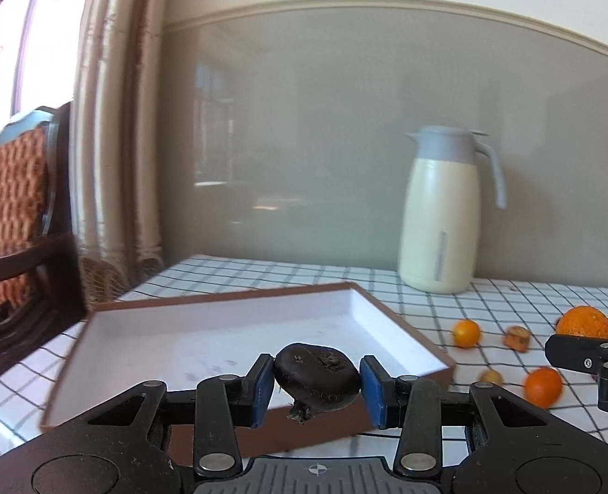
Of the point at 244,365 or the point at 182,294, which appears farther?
the point at 182,294

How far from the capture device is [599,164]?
1.734 feet

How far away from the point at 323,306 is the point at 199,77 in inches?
23.08

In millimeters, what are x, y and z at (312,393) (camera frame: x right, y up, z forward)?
(3, -57, 125)

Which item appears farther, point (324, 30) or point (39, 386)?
point (324, 30)

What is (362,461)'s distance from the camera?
2.25 inches

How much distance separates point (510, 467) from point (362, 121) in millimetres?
663

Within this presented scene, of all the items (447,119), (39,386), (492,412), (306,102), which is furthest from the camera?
(306,102)

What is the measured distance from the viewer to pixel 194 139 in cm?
71.7

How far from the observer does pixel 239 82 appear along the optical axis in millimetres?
672

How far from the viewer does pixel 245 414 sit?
92 millimetres

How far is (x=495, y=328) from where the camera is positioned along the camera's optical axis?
41.9 cm

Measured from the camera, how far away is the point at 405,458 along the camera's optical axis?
2.28 inches

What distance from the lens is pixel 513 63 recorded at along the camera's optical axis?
537 millimetres

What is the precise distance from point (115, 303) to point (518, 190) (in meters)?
0.72

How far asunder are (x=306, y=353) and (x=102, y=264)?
2.211ft

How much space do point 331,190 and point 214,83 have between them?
35.7cm

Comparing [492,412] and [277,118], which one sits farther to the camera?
[277,118]

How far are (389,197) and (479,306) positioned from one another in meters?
0.28

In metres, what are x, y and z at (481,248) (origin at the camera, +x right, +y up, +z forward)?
(0.359, 0.002, 0.632)

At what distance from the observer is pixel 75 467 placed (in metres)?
0.05

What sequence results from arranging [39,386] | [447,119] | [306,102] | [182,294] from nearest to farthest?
[39,386]
[182,294]
[447,119]
[306,102]

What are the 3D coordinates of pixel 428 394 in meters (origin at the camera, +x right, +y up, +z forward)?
(0.035, -0.041, 0.085)
